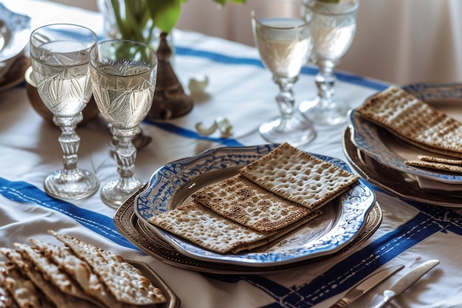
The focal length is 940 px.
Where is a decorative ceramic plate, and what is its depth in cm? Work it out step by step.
Position in the image: (220, 268)
Opposite edges: (116, 226), (368, 237)
Size in pixels = √((368 − 116)² + (237 − 226)²) = 252 px
Actual size ≈ 24.9 cm
Depth = focal length × actual size / size in pixels = 940 × 24.9 / 252 = 92.9 cm
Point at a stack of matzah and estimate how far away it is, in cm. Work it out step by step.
Position in the image: (258, 202)
Opposite edges: (161, 227), (347, 171)
Size in pixels = √((347 − 161)² + (227 − 171)²) = 194 px
Actual size ≈ 19.8 cm
Depth = focal length × actual size / size in pixels = 940 × 19.8 / 194 = 95.9 cm
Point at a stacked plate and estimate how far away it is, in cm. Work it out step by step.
Position in the image: (280, 255)
Opposite edges: (119, 208), (376, 228)
Size in pixels = √((376 − 119)² + (228 − 208)²) = 258 px
Actual size ≈ 25.8 cm
Depth = focal length × actual size / size in pixels = 940 × 25.8 / 258 = 94.0 cm
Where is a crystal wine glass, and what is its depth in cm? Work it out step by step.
Position in the image: (65, 98)
Opposite edges: (59, 24), (72, 197)
Size in pixels = √((72 − 59)² + (197 − 24)²) = 173 px
Actual size ≈ 19.0 cm
Depth = focal length × actual size / size in pixels = 940 × 19.0 / 173 = 103.2 cm
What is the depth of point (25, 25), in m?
1.230
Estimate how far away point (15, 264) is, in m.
0.851
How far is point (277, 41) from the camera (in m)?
1.129
